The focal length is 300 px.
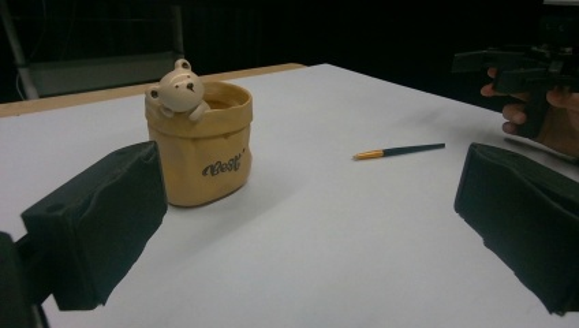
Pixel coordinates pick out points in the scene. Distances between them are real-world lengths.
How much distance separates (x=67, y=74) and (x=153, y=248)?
1.635m

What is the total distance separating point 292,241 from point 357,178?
112 millimetres

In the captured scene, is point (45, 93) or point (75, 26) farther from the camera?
point (75, 26)

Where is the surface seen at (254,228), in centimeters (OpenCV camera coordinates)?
(-2.4, 4.8, 21.7)

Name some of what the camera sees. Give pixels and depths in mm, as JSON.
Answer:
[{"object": "tan sack-shaped pot", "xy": [201, 149], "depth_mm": 206}]

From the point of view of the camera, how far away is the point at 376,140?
0.379m

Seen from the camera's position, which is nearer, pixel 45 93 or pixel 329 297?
pixel 329 297

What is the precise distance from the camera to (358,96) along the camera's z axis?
1.754 ft

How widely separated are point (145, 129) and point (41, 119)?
0.112 metres

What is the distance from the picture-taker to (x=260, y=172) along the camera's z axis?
0.281m

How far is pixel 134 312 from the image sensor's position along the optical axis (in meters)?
0.154

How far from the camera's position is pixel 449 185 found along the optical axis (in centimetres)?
30.1

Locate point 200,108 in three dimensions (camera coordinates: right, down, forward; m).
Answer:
(-0.057, -0.035, 0.191)

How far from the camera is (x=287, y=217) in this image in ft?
0.757

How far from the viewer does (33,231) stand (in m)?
0.055

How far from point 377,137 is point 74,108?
37.7 cm

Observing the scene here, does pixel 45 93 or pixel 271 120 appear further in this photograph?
pixel 45 93

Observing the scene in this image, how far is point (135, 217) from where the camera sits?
0.073 m
